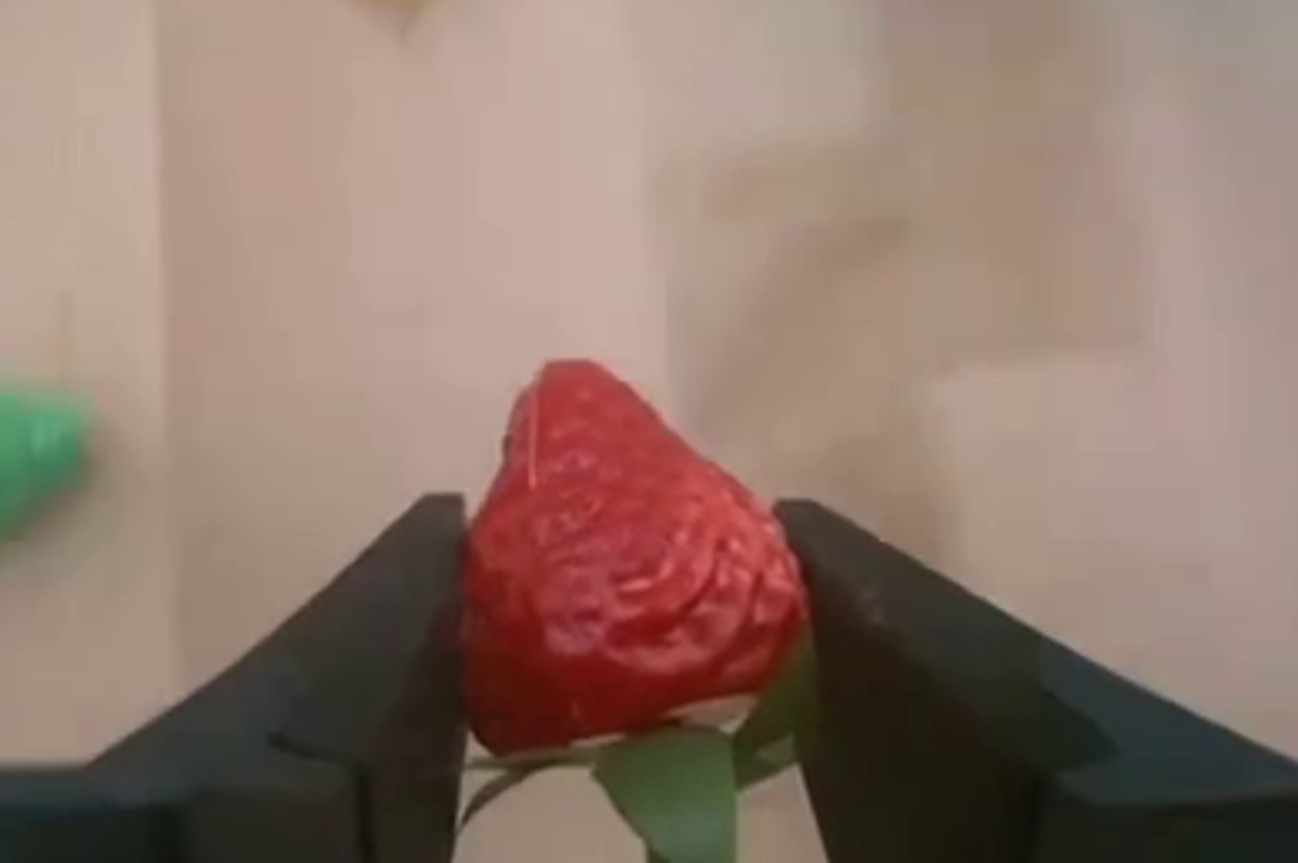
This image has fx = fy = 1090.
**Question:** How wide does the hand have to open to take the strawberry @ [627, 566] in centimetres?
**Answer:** approx. 2.7 centimetres

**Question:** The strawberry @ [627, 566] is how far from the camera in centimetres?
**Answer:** approx. 8.6 centimetres

